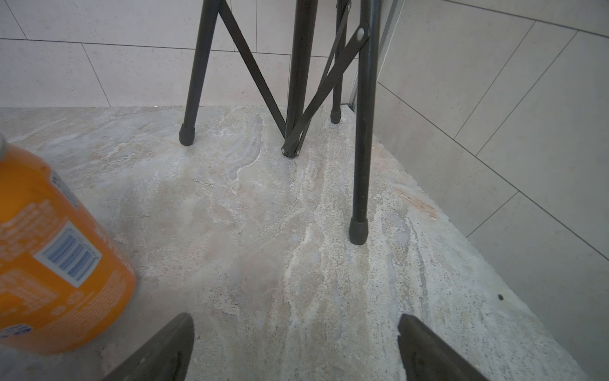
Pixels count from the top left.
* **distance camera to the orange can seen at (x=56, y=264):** 4 inches.
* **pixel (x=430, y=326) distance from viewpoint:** 7 inches.
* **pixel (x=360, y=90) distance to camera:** 6 inches.
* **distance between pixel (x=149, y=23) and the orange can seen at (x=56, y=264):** 14 inches.
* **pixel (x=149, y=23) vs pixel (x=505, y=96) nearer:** Pixel (x=505, y=96).
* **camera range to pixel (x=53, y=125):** 12 inches.
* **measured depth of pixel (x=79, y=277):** 5 inches.
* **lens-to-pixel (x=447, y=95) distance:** 12 inches.
